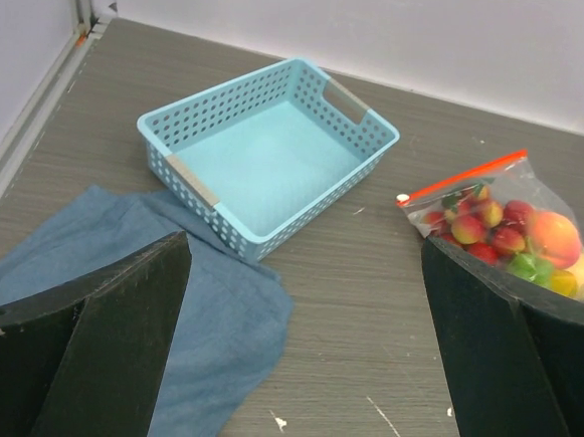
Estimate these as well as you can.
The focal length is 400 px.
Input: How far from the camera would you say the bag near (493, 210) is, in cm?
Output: 49.1
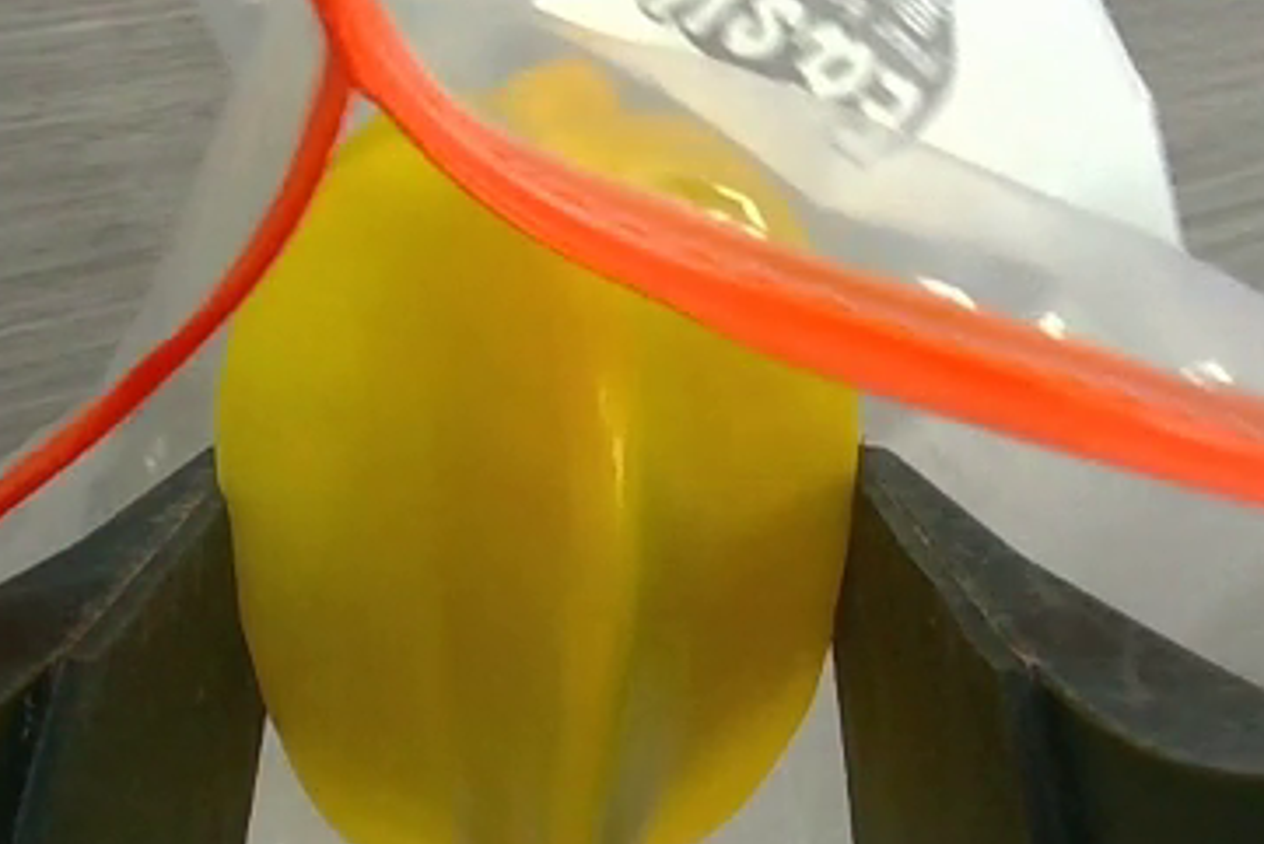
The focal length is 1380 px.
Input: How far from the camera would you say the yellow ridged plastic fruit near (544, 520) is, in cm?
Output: 10.9
